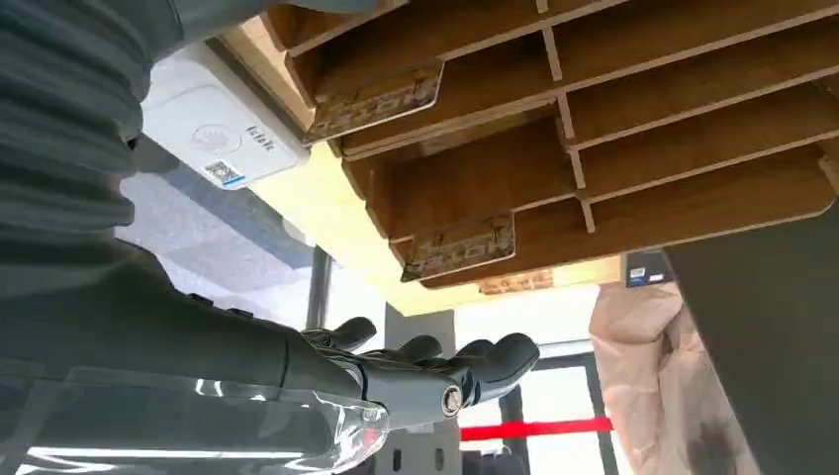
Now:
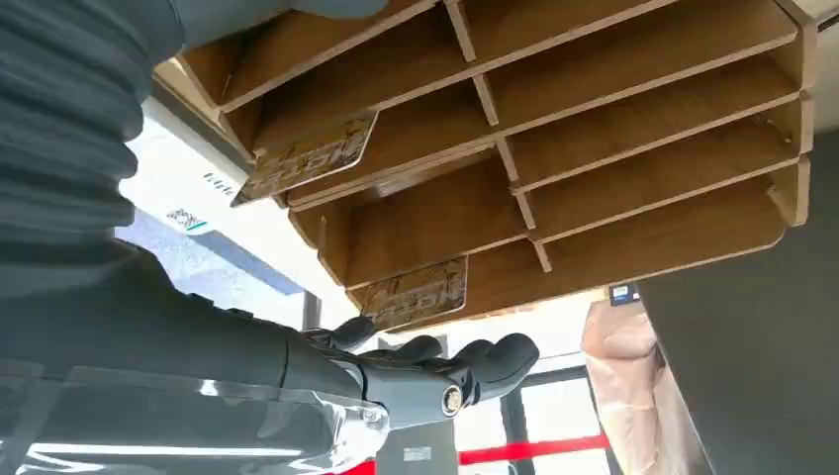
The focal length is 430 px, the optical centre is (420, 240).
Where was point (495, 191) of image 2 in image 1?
[544, 151]
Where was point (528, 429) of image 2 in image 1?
[524, 411]
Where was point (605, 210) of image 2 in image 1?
[656, 171]
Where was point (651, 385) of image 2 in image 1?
[657, 369]
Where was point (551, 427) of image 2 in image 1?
[546, 409]
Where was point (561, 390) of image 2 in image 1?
[560, 377]
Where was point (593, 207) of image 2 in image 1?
[644, 168]
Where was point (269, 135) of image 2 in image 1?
[332, 82]
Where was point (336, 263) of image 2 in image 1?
[383, 215]
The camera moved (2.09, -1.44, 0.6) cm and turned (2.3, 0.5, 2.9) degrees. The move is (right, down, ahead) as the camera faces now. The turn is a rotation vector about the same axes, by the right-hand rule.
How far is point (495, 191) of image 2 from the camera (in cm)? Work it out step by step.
Match in image 1: (544, 151)
Lens distortion: small
With the camera's turn undone = (544, 151) rotated by (-2.3, -0.5, -2.9) degrees = (535, 163)
Shift in x = 535 − 495 = 40 px
Pixels from centre = 535 − 420 = 115 px
Depth = (focal length × move right − pixels from centre × move ahead) / shift = (430 × 2.09 − 115 × 0.6) / 40 = (898.7 − 69) / 40 = 829.7 / 40 = 20.7 cm
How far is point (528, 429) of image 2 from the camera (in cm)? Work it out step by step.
Match in image 1: (524, 411)
Lens distortion: small
With the camera's turn undone = (524, 411) rotated by (-2.3, -0.5, -2.9) degrees = (531, 425)
Shift in y = 425 − 429 = -4 px, too small to triangulate
Depth ≈ 326.1 cm
